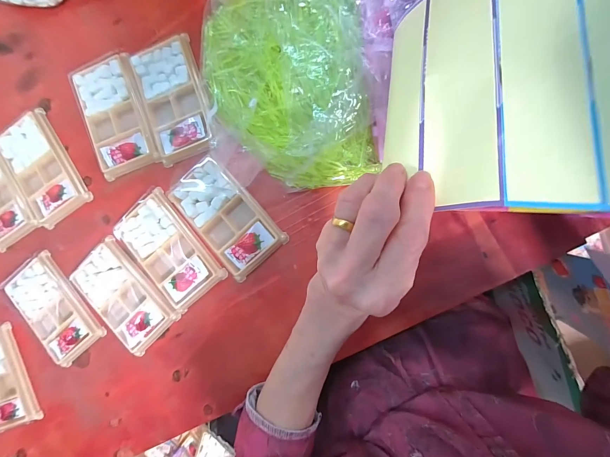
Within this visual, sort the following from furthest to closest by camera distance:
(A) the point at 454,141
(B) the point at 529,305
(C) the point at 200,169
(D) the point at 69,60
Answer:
(B) the point at 529,305, (D) the point at 69,60, (C) the point at 200,169, (A) the point at 454,141

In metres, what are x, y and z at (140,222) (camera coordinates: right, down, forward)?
(-0.199, -0.007, 0.337)

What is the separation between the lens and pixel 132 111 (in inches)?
13.13

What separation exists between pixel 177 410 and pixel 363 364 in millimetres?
239

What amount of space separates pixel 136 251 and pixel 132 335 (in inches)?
4.14

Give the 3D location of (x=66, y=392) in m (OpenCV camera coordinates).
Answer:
(-0.320, 0.221, 0.373)

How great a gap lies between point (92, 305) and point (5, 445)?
0.865ft

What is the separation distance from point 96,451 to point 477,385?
48.6cm

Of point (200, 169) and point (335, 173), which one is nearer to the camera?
point (335, 173)

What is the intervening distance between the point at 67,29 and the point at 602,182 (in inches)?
21.64

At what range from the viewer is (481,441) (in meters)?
0.211

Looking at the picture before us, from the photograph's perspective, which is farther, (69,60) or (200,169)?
(69,60)

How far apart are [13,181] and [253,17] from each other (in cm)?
37.0

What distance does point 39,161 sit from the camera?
0.363 meters

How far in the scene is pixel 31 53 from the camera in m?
0.366

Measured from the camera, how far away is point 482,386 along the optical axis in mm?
296

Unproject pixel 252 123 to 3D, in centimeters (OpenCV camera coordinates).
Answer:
(-5.7, -11.5, 30.6)

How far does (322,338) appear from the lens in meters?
0.220

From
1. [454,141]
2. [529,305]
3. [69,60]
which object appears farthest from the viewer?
[529,305]

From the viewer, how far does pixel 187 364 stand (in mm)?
348

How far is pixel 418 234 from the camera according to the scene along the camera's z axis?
142mm

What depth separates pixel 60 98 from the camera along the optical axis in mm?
366

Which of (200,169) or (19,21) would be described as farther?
(19,21)
